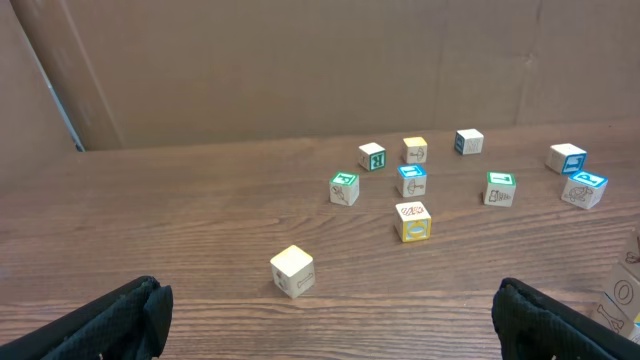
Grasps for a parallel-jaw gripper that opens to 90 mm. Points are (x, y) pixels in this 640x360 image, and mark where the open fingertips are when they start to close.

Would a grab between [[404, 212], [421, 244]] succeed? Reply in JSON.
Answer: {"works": true}

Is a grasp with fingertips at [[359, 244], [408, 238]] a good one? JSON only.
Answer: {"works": false, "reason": "finger_hits_object"}

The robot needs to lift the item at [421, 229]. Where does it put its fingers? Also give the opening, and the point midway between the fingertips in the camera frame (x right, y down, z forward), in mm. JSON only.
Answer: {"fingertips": [[387, 231], [433, 224]], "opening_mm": 52, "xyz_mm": [100, 52, 363]}

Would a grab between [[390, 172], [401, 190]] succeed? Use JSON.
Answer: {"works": false, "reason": "finger_hits_object"}

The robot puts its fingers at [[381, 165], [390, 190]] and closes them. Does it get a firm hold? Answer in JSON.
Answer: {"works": false, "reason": "slips"}

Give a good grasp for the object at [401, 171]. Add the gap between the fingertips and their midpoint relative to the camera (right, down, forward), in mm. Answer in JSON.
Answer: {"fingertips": [[389, 185], [433, 188]], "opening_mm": 57, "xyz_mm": [120, 8, 433]}

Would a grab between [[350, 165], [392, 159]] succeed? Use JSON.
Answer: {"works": true}

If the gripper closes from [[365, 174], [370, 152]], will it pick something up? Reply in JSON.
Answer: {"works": true}

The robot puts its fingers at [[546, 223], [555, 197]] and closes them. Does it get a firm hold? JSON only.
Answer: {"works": false, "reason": "misses"}

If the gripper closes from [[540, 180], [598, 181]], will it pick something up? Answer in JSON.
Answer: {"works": false, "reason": "misses"}

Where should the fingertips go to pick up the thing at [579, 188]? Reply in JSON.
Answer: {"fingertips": [[550, 197], [616, 200]]}

